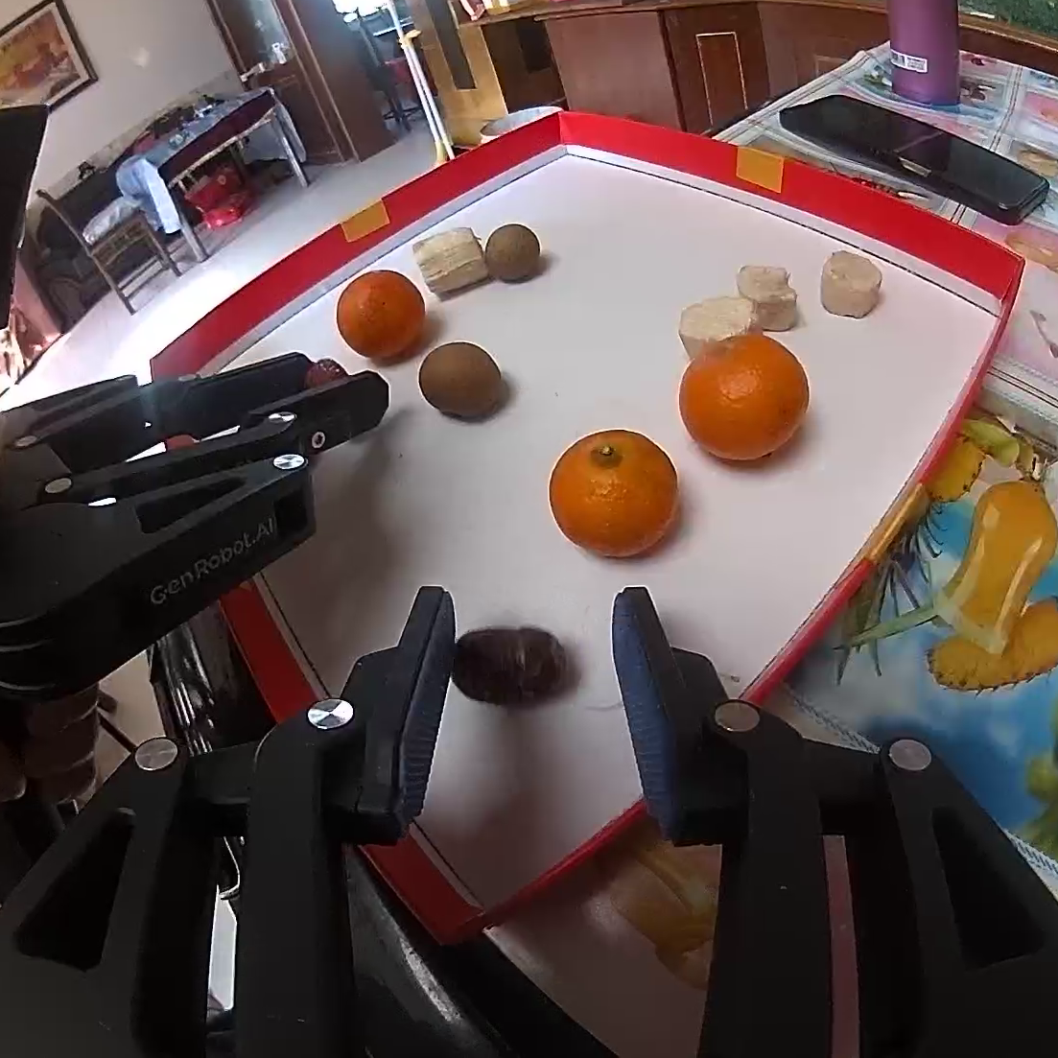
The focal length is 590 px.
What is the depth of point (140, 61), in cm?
310.5
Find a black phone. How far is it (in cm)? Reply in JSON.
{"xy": [906, 146], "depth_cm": 25.6}
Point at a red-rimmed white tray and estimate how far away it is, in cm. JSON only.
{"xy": [646, 220], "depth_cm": 25.1}
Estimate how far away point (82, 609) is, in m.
0.074
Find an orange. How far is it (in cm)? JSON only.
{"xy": [614, 492], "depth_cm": 13.3}
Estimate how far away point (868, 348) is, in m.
0.175
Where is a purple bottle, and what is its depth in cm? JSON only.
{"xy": [912, 42], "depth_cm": 30.7}
